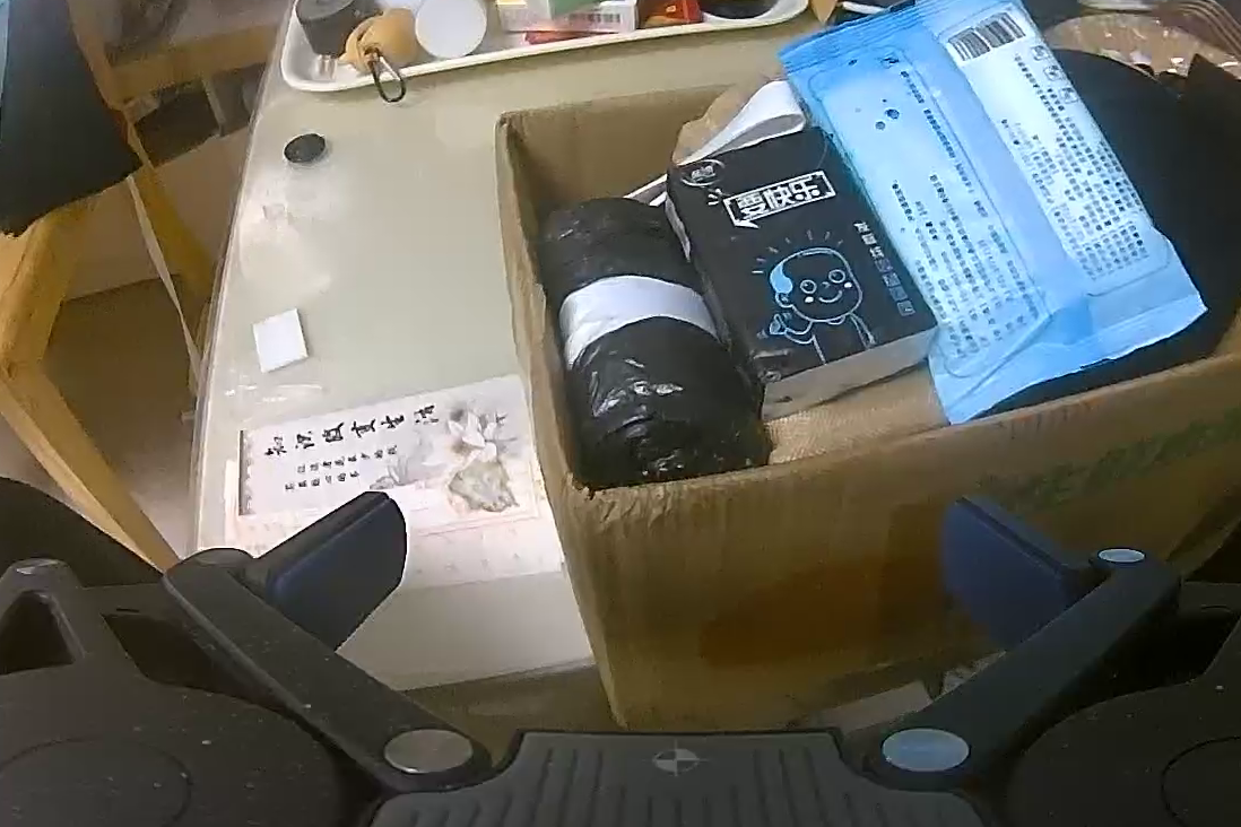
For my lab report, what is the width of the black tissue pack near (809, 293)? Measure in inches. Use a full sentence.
Measured across, the black tissue pack near (809, 293) comes to 2.0 in.
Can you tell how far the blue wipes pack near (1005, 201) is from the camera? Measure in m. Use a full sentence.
The blue wipes pack near (1005, 201) appears at a camera distance of 0.215 m.
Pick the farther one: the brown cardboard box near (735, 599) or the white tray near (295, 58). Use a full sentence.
Given the brown cardboard box near (735, 599) and the white tray near (295, 58), the farther one from the lens is the white tray.
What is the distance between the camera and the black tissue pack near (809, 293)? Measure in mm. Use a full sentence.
The distance from the camera to the black tissue pack near (809, 293) is 211 mm.
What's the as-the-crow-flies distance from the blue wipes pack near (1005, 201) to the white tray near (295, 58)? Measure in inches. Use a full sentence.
The white tray near (295, 58) lies at a distance from the blue wipes pack near (1005, 201) of about 22.7 in.
